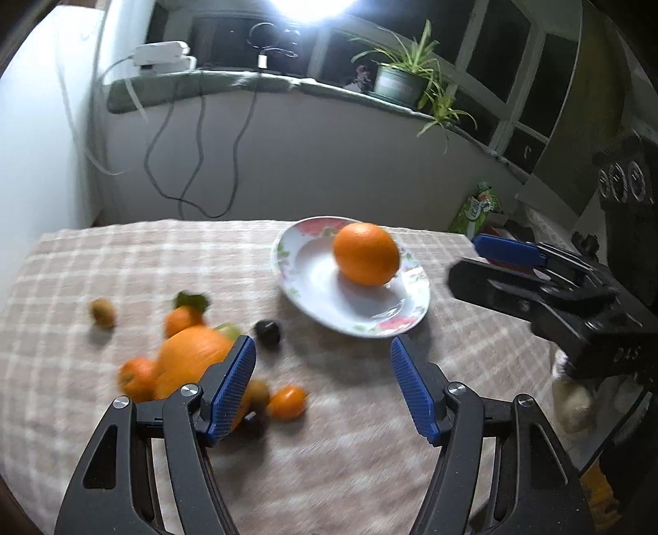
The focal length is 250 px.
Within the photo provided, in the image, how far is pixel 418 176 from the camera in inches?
27.67

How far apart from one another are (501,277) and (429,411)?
60 mm

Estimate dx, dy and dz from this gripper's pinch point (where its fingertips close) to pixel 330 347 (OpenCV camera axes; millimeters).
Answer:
(6, 34, 96)

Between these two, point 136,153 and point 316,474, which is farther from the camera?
point 136,153

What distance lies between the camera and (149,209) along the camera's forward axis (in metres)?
0.50

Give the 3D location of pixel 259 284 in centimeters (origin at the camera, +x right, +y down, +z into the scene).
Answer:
(-6.8, 1.1, 25.9)

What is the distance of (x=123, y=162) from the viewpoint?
398 millimetres

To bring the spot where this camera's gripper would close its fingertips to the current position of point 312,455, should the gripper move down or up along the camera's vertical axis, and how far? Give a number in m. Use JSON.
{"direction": "down", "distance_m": 0.097}

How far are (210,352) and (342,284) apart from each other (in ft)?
0.59

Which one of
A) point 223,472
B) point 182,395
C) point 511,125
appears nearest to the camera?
point 182,395

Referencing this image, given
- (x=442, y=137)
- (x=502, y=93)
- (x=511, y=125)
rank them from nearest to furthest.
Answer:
1. (x=442, y=137)
2. (x=502, y=93)
3. (x=511, y=125)

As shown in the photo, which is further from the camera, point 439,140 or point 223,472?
point 439,140

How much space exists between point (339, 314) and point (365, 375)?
66 millimetres

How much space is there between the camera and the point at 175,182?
47.7 cm

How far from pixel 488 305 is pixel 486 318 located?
28.7cm

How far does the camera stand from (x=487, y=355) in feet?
0.84

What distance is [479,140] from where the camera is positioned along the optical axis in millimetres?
1524

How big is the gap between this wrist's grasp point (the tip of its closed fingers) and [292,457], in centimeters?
9.9

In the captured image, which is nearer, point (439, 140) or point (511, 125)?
point (439, 140)

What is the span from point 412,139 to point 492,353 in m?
0.58

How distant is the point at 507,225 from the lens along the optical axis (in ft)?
2.88

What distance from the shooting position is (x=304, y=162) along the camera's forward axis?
1.890 ft

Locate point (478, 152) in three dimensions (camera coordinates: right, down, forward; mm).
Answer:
(532, -418, 686)

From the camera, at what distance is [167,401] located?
64 millimetres

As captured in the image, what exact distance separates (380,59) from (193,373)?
0.84 metres

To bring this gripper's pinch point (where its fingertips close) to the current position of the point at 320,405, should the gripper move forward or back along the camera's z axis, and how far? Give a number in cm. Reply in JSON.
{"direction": "forward", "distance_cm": 5.2}

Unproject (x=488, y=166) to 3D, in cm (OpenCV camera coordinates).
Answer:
(61.3, -40.1, 74.0)
